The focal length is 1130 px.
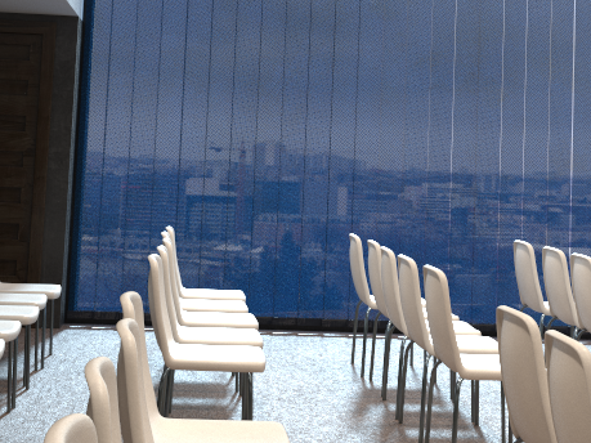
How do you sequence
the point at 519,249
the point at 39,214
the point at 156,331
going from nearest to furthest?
the point at 156,331
the point at 519,249
the point at 39,214

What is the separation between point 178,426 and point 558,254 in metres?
3.87

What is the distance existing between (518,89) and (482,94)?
0.32 metres

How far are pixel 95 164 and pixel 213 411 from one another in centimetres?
347

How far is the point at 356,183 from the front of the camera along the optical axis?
30.7 ft

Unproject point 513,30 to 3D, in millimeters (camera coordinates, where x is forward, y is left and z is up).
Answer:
(9422, -1841, 1610)

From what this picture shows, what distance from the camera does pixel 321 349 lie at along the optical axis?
28.0 ft

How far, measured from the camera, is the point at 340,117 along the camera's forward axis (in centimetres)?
933

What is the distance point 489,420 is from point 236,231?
347cm

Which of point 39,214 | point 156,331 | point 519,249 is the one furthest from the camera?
point 39,214

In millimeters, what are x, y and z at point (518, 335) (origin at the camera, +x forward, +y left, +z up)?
(3624, -698, -351)

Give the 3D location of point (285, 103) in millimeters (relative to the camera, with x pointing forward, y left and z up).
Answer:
(9269, 85, 970)

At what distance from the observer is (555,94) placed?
9472mm

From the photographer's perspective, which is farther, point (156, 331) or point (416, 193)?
point (416, 193)

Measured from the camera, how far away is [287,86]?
9.26 m

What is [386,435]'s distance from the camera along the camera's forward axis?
5879 mm

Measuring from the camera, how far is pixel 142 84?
916 centimetres

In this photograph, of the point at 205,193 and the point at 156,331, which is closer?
the point at 156,331

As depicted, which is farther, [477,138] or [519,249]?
[477,138]

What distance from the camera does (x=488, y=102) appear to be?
943 cm

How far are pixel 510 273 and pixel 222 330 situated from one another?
4167mm

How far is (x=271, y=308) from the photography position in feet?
30.8

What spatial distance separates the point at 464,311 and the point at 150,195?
276cm
